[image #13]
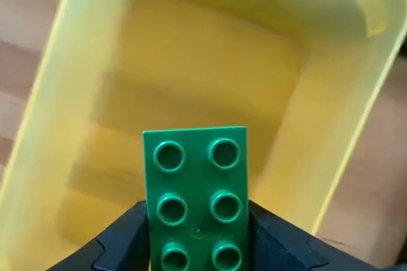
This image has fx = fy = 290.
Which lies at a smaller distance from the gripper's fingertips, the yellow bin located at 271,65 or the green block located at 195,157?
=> the green block
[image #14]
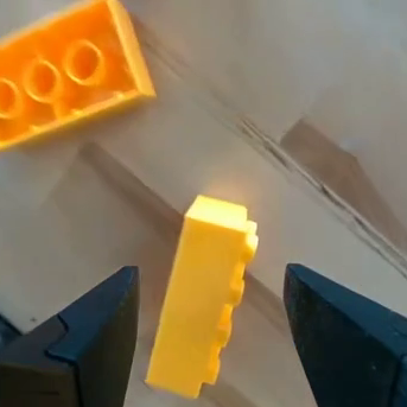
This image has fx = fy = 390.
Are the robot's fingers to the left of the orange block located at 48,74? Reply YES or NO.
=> NO
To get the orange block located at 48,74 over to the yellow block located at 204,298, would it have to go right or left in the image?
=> right
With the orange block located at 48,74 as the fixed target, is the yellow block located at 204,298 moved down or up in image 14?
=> up
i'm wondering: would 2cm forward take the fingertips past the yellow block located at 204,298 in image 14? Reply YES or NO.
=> YES
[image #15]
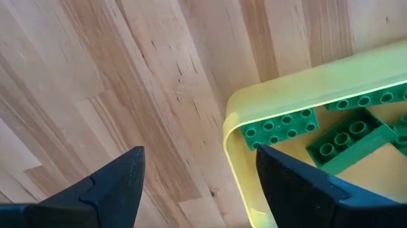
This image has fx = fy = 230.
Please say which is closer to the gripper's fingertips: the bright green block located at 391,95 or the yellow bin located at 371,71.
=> the yellow bin
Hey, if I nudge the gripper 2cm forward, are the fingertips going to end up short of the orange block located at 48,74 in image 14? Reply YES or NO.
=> YES
